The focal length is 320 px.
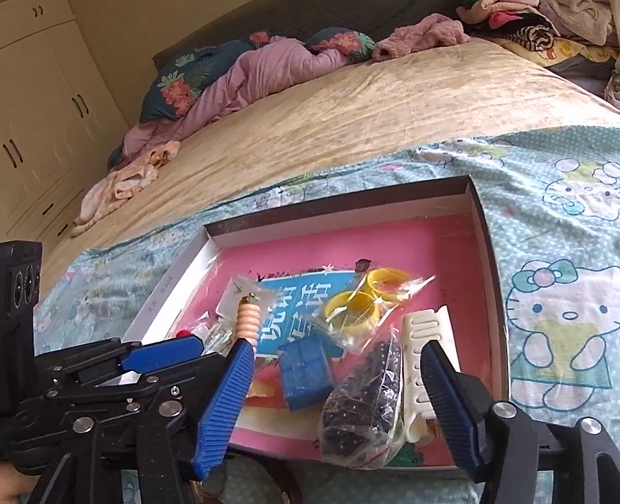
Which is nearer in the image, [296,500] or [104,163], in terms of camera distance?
[296,500]

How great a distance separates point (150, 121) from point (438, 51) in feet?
4.224

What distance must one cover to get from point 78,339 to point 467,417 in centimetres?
51.9

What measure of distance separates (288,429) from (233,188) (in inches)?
17.60

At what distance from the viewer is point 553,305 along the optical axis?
6.25 inches

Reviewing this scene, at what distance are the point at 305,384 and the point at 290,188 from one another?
1.048 feet

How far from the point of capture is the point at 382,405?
12.0 cm

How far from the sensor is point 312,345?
0.190 m

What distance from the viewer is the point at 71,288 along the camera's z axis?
0.542 m

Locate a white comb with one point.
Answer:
(423, 336)

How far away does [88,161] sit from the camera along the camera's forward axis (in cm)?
212.0

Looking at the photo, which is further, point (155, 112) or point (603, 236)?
point (155, 112)

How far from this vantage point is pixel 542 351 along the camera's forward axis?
0.143m

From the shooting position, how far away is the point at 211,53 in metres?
1.347

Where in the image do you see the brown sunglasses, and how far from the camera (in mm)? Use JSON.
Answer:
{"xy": [257, 502], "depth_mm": 151}

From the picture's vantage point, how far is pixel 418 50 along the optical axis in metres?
1.094

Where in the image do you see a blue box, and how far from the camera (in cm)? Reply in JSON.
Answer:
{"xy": [306, 372], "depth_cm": 17.5}

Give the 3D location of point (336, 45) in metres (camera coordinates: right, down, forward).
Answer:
(0.102, -0.951, 1.245)

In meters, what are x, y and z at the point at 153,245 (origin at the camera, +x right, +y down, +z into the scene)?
(-0.267, -0.013, 0.499)

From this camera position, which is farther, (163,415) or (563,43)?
(563,43)
